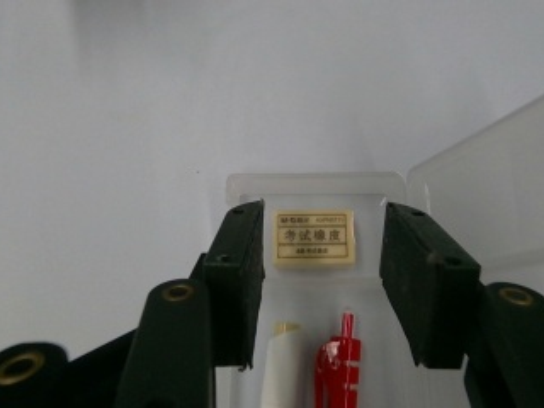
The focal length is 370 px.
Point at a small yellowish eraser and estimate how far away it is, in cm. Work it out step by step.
Location: (313, 233)
Endpoints: (274, 238), (354, 238)
Apparent size = 354 − 274 = 80 px
Physical size ≈ 3.2 cm
Distance = focal length × physical size / apparent size = 370 × 3.2 / 80 = 14.8 cm
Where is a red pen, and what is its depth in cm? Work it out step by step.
Location: (339, 354)
Endpoints: (317, 358), (358, 361)
Apparent size = √((358 − 317)² + (361 − 358)²) = 41 px
Physical size ≈ 1.5 cm
Distance = focal length × physical size / apparent size = 370 × 1.5 / 41 = 13.5 cm
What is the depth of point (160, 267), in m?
0.160
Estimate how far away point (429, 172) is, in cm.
16.7
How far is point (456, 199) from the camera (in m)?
0.143
